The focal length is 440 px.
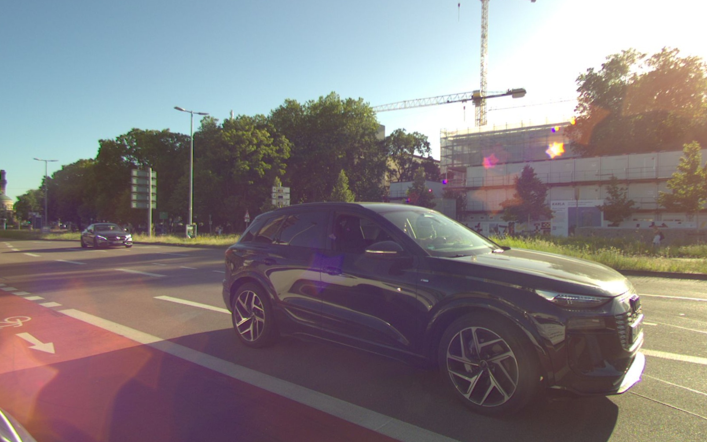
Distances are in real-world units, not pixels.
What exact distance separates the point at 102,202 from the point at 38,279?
74483 mm

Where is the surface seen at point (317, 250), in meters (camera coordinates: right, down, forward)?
(-0.38, 0.30, 4.60)

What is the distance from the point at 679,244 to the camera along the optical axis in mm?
24339

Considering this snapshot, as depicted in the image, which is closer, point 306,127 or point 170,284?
point 170,284

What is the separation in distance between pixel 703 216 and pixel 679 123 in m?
13.6

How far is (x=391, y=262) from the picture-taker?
385 cm

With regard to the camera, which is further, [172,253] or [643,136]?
[643,136]

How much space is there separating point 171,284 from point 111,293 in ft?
5.07

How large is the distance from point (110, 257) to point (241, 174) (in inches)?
1628

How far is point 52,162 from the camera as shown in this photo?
49.8 metres

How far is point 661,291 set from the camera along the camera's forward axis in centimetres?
820

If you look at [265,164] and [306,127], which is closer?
[265,164]

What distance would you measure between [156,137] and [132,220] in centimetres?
1456

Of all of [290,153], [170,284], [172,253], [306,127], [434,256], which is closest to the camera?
[434,256]

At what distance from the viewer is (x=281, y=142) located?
67.9 meters

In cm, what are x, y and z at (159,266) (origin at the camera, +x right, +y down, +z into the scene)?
(-672, 151, 1534)

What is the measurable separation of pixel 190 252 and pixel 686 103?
50.6 m

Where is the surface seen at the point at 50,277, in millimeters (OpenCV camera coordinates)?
(-8604, 1538, 12644)

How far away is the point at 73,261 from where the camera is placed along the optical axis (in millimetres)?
17924

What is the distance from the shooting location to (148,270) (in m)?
14.1

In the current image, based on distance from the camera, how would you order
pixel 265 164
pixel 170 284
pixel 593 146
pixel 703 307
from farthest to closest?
pixel 265 164, pixel 593 146, pixel 170 284, pixel 703 307

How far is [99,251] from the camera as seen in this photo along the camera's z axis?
2439cm

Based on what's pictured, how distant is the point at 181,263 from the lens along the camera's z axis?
52.3 ft
